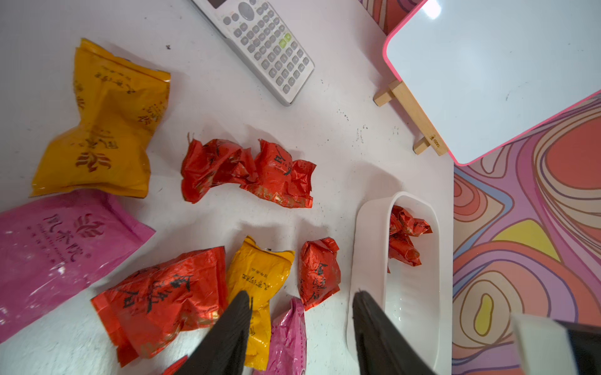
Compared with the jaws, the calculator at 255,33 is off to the left.
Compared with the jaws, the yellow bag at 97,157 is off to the left.
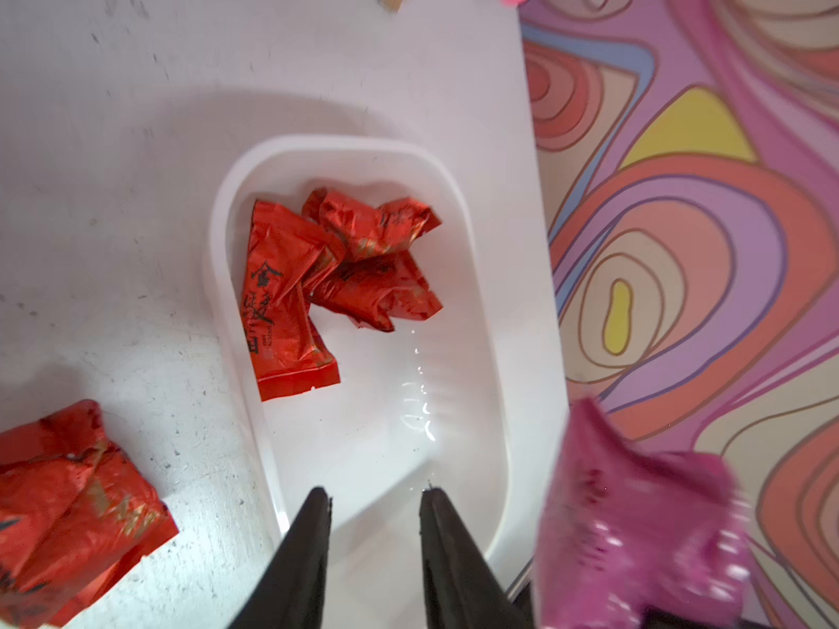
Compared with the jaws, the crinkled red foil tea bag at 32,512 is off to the left.
